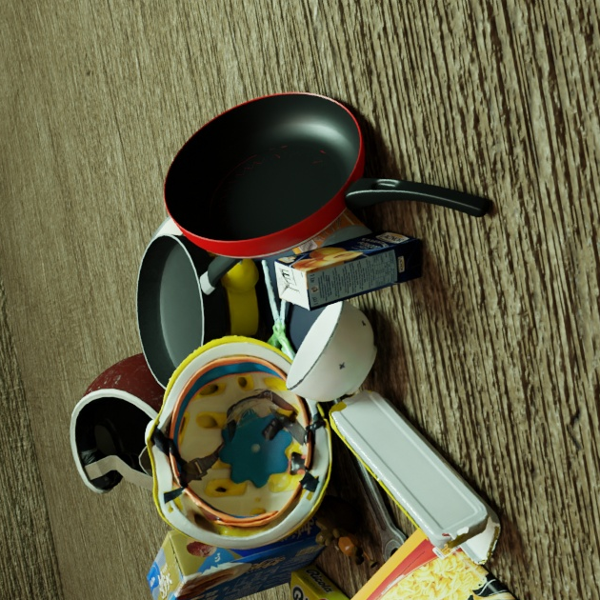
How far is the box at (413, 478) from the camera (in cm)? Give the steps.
Opposite edges: (344, 399), (489, 558)
True size ≈ 21.2 cm
Size in the image = sqrt((489 - 344)^2 + (558 - 399)^2) = 215 px
Focal length ≈ 870 px
Distance from the camera = focal length * true size / size in the image = 870 * 21.2 / 215 = 85.8 cm
